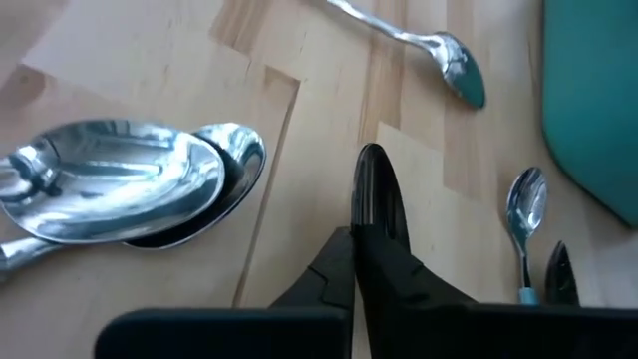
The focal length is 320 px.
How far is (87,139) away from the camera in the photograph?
91mm

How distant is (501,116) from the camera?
8.74 inches

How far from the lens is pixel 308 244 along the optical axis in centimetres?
12.5

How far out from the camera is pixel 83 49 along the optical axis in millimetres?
110

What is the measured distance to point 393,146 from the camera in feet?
0.538

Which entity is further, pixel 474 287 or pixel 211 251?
pixel 474 287

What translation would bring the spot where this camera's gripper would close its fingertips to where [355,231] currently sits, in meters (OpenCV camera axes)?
(0.000, -0.004, -0.008)

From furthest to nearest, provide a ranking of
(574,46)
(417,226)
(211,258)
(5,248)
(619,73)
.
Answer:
(574,46) > (619,73) > (417,226) > (211,258) > (5,248)

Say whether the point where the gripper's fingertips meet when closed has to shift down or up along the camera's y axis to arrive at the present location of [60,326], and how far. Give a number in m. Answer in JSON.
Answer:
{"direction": "down", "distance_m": 0.019}

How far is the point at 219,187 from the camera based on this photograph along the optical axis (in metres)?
0.095

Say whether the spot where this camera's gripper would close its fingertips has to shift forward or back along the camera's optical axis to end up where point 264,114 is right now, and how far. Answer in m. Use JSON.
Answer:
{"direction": "forward", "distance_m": 0.026}

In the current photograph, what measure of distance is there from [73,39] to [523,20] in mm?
342

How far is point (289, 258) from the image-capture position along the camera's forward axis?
4.73 inches

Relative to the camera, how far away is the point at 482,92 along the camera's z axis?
21.0 cm

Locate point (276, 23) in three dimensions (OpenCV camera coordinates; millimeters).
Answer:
(-22, -77, 155)

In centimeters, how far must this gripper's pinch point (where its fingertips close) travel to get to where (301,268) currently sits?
2.5

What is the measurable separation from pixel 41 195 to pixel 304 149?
88 millimetres

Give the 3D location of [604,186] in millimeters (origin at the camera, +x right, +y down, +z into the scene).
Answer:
(202, 3, 228)

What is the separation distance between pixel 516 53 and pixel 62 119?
307 mm

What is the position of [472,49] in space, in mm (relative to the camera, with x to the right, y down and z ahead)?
(109, -97, 233)

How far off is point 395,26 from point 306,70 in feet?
0.236

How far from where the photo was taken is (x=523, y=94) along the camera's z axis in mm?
247

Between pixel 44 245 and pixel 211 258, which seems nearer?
pixel 44 245

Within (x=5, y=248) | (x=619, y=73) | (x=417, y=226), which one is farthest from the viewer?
(x=619, y=73)

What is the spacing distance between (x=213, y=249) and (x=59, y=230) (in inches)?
1.66

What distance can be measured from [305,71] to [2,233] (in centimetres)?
12.2

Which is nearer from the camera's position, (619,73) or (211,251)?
(211,251)
